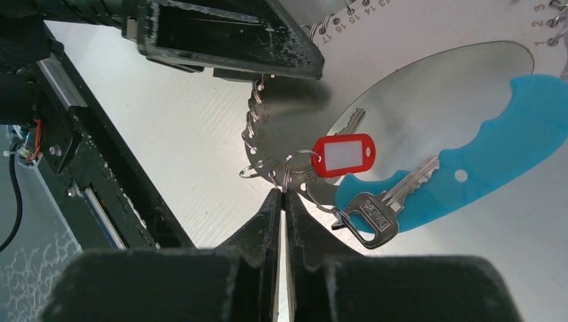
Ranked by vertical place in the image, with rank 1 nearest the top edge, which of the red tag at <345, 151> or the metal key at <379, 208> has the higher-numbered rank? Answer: The metal key
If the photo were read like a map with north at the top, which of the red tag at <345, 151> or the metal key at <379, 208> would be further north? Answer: The red tag
